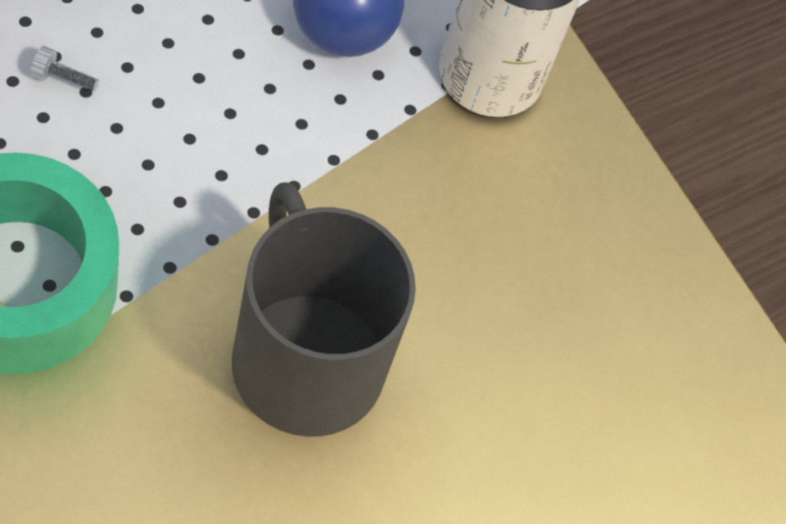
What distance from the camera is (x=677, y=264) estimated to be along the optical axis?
1.074 m

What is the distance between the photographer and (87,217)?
97.5 centimetres

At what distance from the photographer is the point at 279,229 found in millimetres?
930

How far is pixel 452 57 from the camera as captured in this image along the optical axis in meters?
1.074

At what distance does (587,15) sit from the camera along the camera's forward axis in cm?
212.6

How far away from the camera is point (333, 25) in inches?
41.60

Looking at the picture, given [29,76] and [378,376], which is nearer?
[378,376]

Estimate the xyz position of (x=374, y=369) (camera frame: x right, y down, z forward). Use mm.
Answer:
(-9, 55, 930)

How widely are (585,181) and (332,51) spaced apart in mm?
171

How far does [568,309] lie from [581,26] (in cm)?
111.6

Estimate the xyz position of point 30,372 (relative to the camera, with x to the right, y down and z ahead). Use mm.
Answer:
(-196, 60, 979)

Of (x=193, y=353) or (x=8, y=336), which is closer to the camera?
(x=8, y=336)

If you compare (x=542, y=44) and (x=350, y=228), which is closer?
(x=350, y=228)

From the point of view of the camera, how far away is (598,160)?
109.9 cm

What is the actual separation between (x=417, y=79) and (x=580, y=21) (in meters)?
1.049

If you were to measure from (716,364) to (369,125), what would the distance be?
249 mm

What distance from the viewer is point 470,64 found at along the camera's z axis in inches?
41.72
